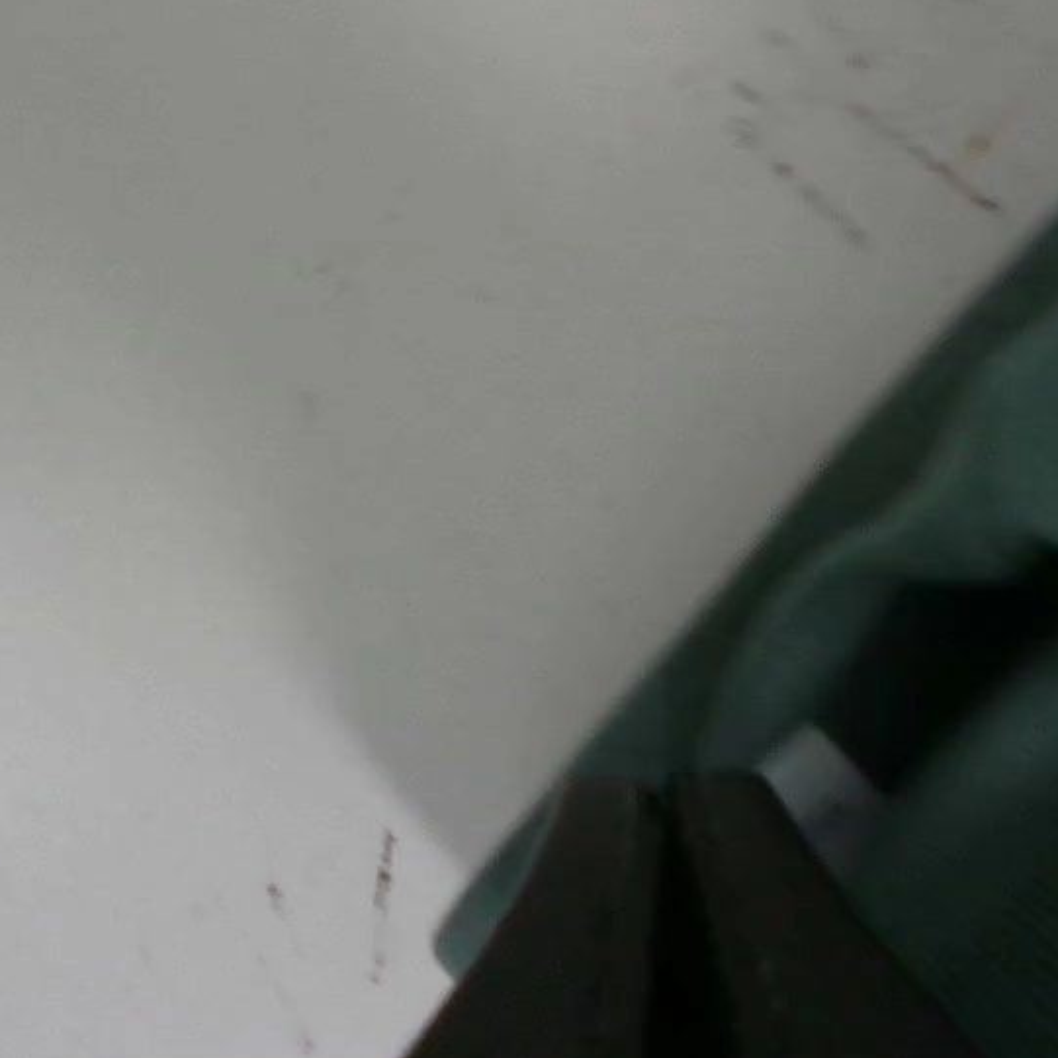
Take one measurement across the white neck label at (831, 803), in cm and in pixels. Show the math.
True size ~ 1.1 cm
Edge pixels: (782, 741), (862, 842)
Size in the image = sqrt((862 - 782)**2 + (842 - 741)**2) = 129 px
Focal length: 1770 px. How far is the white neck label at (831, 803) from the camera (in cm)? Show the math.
Depth = focal length * true size / size in the image = 1770 * 1.1 / 129 = 15.1 cm
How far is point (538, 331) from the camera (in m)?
0.17
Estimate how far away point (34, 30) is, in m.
0.20
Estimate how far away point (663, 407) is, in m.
0.17
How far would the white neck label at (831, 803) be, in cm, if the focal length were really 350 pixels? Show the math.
Depth = focal length * true size / size in the image = 350 * 1.1 / 129 = 3.0 cm
